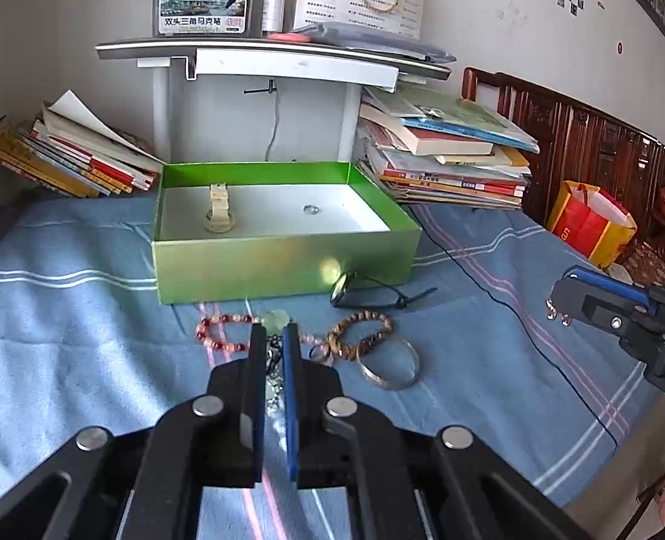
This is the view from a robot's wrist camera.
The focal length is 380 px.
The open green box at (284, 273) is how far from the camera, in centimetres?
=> 36.5 centimetres from the camera.
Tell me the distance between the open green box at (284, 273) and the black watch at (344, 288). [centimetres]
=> That's roughly 6.2 centimetres.
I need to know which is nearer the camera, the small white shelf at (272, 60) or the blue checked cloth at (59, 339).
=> Looks like the blue checked cloth.
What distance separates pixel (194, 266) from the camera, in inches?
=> The depth is 12.8 inches.
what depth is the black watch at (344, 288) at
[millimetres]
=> The black watch at (344, 288) sits about 368 millimetres away.
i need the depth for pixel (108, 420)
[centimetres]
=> Around 22.6 centimetres.
